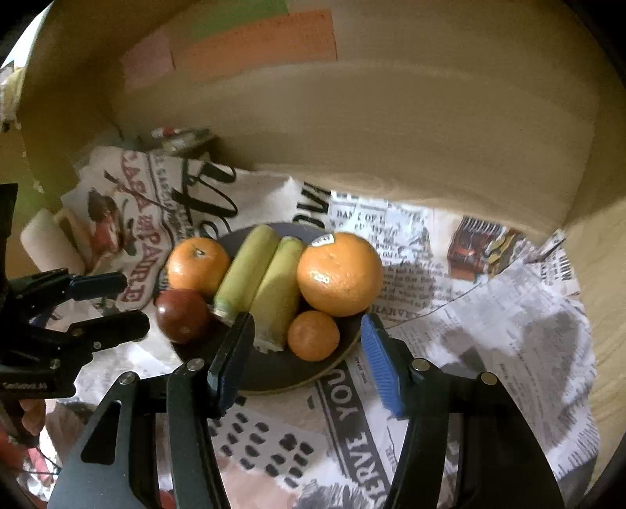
Give me the range from the camera to point [422, 269]. (in inches) 9.6
Which is closer to where the photo was taken from, point [269, 203] or point [313, 455]? point [313, 455]
So how far away from us is point [354, 230] in this picture? (in inches) 11.7
Distance of point [448, 224] from the lens? (in inches) 10.0
Please tell me the depth of point [394, 442] as seen from the camera. (in inches) 5.0
If I'm looking through this camera, how far away is point [321, 354]? (in inches) 6.2
